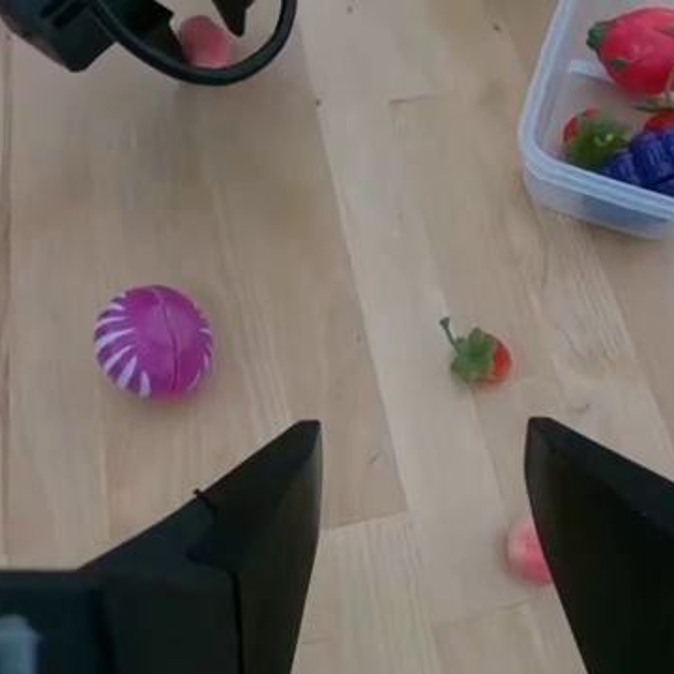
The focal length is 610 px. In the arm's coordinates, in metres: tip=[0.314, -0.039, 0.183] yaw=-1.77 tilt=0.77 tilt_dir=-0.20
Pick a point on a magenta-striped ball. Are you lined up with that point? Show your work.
Magenta-striped ball: at (150, 326)
Spot straight below the gripper: (385, 543)
Error right in the picture ≈ -0.109 m
Error up in the picture ≈ 0.091 m
Picture right, in the arm's axes = (cos(yaw), sin(yaw)) = (cos(-1.77), sin(-1.77)) = (-0.198, -0.980)
Picture up, in the arm's axes = (-sin(yaw), cos(yaw)) = (0.980, -0.198)
Move = error right × picture right + error up × picture up = -0.109 × (-0.198, -0.980) + 0.091 × (0.980, -0.198) = (0.111, 0.089) m
Goal = tip + move = (0.314, -0.039) + (0.111, 0.089) = (0.425, 0.050) m
Length of the move = √(0.111² + 0.089²) = 0.142 m
Lined up (within 0.02 m)? 0.142 ≥ 0.02, so no
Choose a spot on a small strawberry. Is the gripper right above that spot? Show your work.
Small strawberry: at (480, 352)
Spot straight below the gripper: (385, 543)
Error right in the picture ≈ 0.048 m
Error up in the picture ≈ 0.091 m
Picture right, in the arm's axes = (cos(yaw), sin(yaw)) = (cos(-1.77), sin(-1.77)) = (-0.198, -0.980)
Picture up, in the arm's axes = (-sin(yaw), cos(yaw)) = (0.980, -0.198)
Move = error right × picture right + error up × picture up = 0.048 × (-0.198, -0.980) + 0.091 × (0.980, -0.198) = (0.080, -0.065) m
Goal = tip + move = (0.314, -0.039) + (0.080, -0.065) = (0.394, -0.104) m
Length of the move = √(0.080² + (-0.065)²) = 0.103 m
Lined up (within 0.02 m)? 0.103 ≥ 0.02, so no
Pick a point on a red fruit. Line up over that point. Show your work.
Red fruit: at (654, 45)
Spot straight below the gripper: (385, 543)
Error right in the picture ≈ 0.158 m
Error up in the picture ≈ 0.274 m
Picture right, in the arm's axes = (cos(yaw), sin(yaw)) = (cos(-1.77), sin(-1.77)) = (-0.198, -0.980)
Picture up, in the arm's axes = (-sin(yaw), cos(yaw)) = (0.980, -0.198)
Move = error right × picture right + error up × picture up = 0.158 × (-0.198, -0.980) + 0.274 × (0.980, -0.198) = (0.237, -0.209) m
Goal = tip + move = (0.314, -0.039) + (0.237, -0.209) = (0.551, -0.248) m
Length of the move = √(0.237² + (-0.209)²) = 0.316 m
Lined up before the move (within 0.02 m)? 0.316 ≥ 0.02, so no
